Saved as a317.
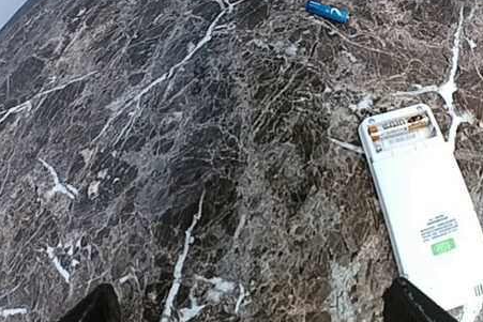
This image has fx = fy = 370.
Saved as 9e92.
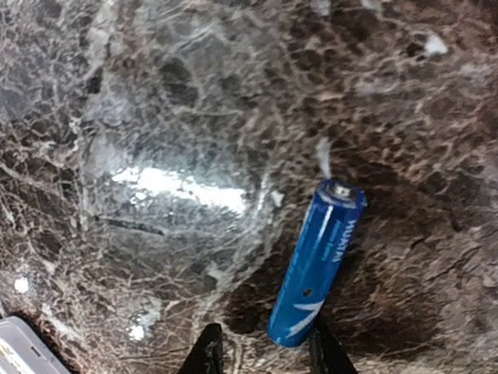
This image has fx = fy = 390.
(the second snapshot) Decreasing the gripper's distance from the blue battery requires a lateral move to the right.
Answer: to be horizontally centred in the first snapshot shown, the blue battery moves left.
